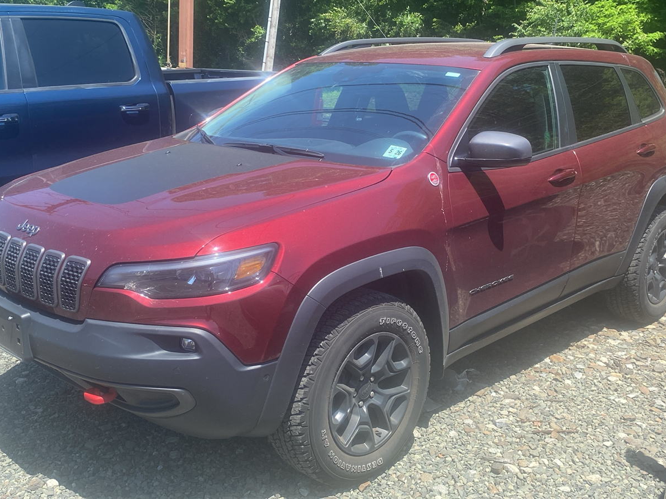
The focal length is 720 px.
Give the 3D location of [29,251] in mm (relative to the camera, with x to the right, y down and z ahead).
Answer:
(-1129, 9, 2660)

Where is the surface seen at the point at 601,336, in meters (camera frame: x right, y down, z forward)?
(1.70, 0.55, 4.58)

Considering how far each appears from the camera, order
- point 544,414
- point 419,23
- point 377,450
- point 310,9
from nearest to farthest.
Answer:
point 377,450
point 544,414
point 419,23
point 310,9

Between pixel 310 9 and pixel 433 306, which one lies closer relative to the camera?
pixel 433 306

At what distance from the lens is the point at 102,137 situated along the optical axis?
545cm

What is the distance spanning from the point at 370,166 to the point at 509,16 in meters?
21.7

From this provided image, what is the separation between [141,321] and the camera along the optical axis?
2375 mm

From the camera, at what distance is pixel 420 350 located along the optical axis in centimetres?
300

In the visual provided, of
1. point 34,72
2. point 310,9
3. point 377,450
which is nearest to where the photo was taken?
point 377,450

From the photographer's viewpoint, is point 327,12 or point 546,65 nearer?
point 546,65

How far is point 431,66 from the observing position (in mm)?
3604

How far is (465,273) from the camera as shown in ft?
10.4

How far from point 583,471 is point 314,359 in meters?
1.39

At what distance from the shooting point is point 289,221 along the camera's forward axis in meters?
2.54

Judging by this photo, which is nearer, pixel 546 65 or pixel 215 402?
pixel 215 402

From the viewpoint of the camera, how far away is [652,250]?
4.53m

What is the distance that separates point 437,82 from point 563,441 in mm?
1793

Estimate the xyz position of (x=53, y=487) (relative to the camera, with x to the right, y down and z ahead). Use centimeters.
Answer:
(-111, 94, 283)

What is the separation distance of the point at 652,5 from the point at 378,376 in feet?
75.1

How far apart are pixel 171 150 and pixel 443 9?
2329cm

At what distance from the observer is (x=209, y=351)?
236cm

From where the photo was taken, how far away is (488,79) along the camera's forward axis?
11.2ft

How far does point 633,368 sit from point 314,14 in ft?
90.4
